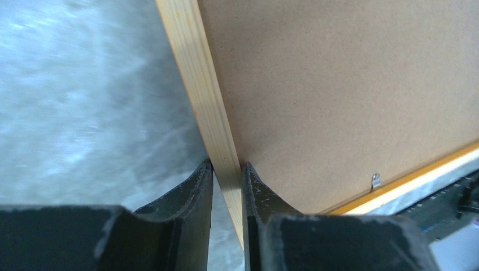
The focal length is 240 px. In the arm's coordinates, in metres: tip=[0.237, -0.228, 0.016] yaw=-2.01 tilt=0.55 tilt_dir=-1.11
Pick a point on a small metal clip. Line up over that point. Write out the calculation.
Small metal clip: at (376, 179)
Going straight down, the gripper lands at: (224, 158)
Gap right in the picture: about 0.151 m
Gap up in the picture: about -0.056 m
Picture right, in the arm's axes = (cos(yaw), sin(yaw)) = (cos(-2.01), sin(-2.01)) = (-0.425, -0.905)
Picture up, in the arm's axes = (-sin(yaw), cos(yaw)) = (0.905, -0.425)
Move = gap right * picture right + gap up * picture up = 0.151 * (-0.425, -0.905) + (-0.056) * (0.905, -0.425) = (-0.115, -0.113) m
Target = tip + move = (0.237, -0.228) + (-0.115, -0.113) = (0.122, -0.341) m
Length of the move = sqrt((-0.115)^2 + (-0.113)^2) = 0.161 m
Lined up already (within 0.02 m)? 0.161 >= 0.02, so no
